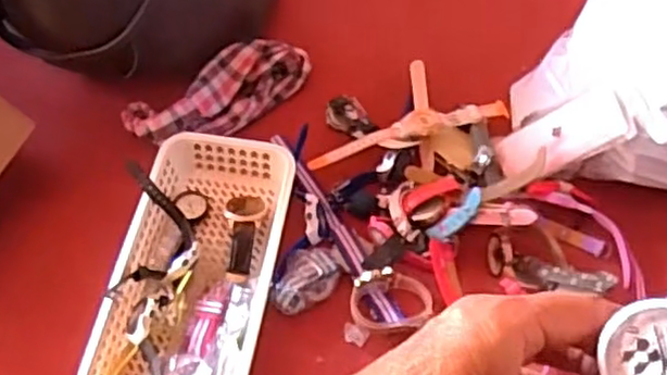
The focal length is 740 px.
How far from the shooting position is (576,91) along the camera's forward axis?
0.682m

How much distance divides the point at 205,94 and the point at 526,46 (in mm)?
346

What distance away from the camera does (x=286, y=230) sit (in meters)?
0.657

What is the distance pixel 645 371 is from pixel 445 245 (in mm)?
409

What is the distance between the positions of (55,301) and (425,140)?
0.391 meters

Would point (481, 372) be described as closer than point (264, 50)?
Yes

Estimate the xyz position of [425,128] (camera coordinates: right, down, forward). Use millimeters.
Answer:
(87, -57, 726)

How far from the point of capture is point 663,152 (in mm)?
636

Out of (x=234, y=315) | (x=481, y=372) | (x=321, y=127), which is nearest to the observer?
(x=481, y=372)

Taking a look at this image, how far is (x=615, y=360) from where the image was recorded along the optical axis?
10.42 inches

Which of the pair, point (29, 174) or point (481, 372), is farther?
point (29, 174)

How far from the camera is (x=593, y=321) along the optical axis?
26.9 cm

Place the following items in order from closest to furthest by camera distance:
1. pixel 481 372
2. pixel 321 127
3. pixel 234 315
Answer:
pixel 481 372 < pixel 234 315 < pixel 321 127

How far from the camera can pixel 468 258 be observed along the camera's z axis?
2.195 feet

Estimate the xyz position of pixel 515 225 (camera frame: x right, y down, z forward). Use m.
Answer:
(0.152, 0.032, 0.648)

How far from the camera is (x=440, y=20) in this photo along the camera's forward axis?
0.838 meters

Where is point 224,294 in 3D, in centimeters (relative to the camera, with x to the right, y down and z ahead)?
(-9.4, 9.1, 62.7)

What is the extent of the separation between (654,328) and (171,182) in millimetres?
510

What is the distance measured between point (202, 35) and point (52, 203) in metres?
0.250

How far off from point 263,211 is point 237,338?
13.7 cm

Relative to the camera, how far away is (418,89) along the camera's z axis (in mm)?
765

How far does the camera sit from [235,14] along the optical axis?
0.803m
